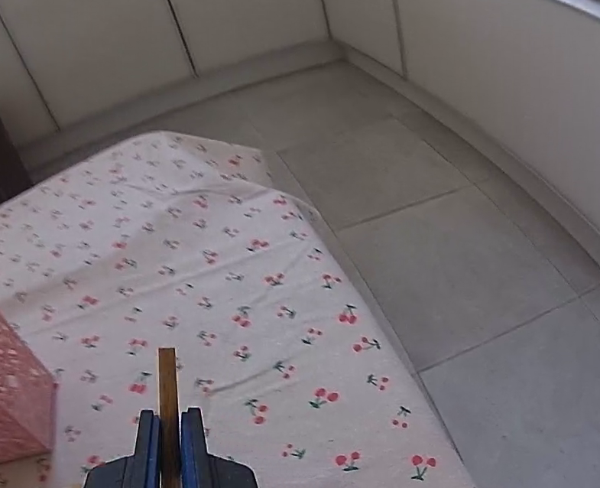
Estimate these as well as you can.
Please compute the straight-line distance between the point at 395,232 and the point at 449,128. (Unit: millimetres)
Around 357 mm
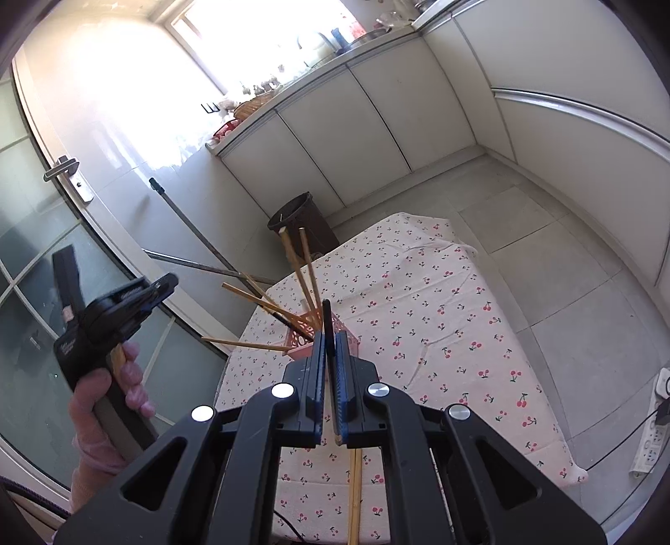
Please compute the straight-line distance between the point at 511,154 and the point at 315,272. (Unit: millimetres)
Around 901 mm
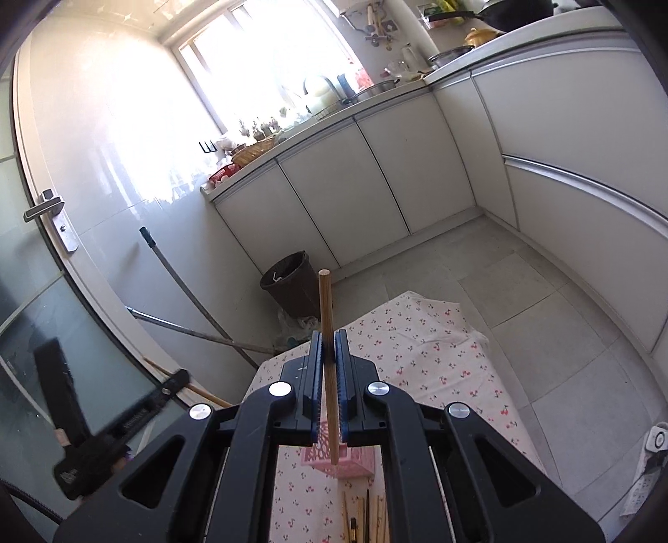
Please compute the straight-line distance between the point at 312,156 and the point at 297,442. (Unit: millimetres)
Around 1165 mm
